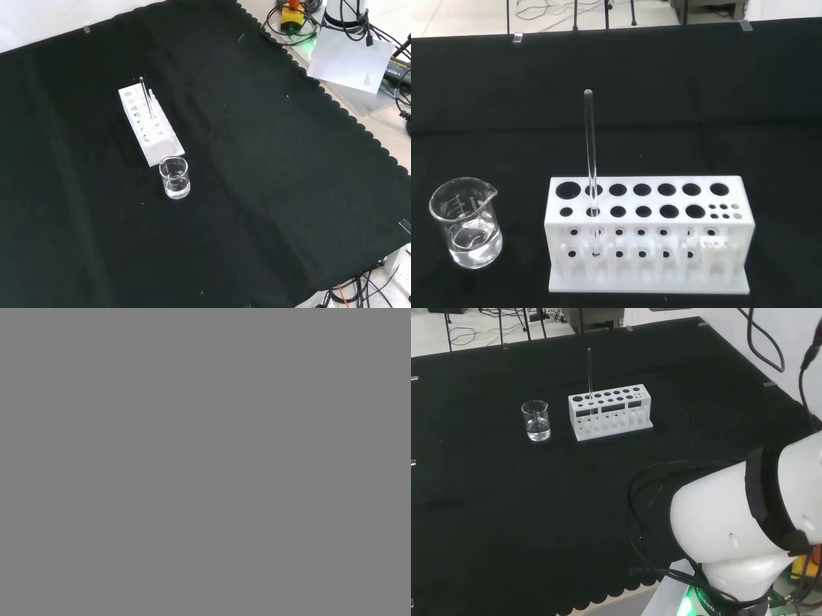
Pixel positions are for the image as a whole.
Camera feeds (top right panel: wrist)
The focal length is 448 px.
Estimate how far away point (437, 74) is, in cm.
90.1
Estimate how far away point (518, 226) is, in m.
0.607
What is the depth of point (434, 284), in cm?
54.9
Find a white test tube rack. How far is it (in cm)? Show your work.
Position in the image: (647, 233)
Opposite edges: (546, 234), (752, 234)
Apparent size = 752 - 546 = 206 px
True size: about 22.5 cm
Distance from the camera = focal length * true size / apparent size = 448 * 22.5 / 206 = 48.9 cm
